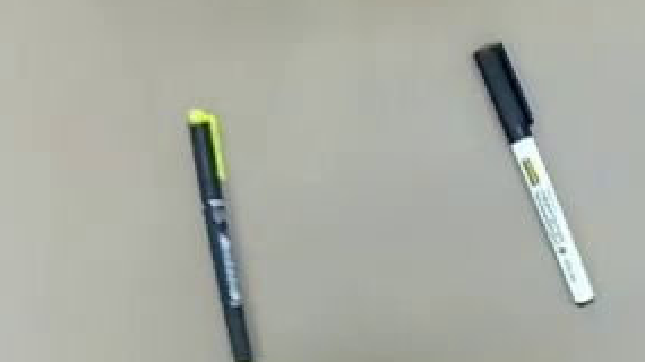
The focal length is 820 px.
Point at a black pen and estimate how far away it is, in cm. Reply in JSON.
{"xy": [202, 125], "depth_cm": 40.2}
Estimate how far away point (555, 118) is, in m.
0.40
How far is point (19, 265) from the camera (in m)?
0.41
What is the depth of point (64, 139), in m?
0.41
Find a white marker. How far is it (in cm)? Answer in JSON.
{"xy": [514, 114], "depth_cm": 39.5}
